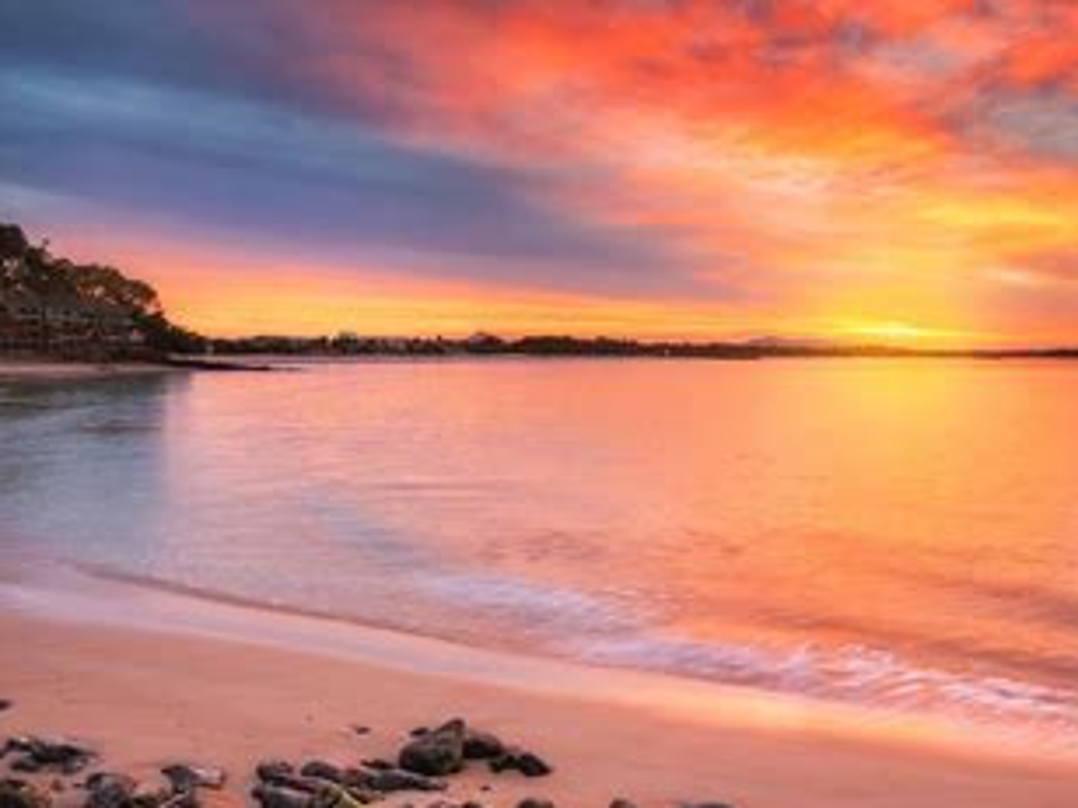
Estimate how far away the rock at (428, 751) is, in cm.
510.5
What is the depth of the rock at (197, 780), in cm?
478.1
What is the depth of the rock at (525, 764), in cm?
519.9
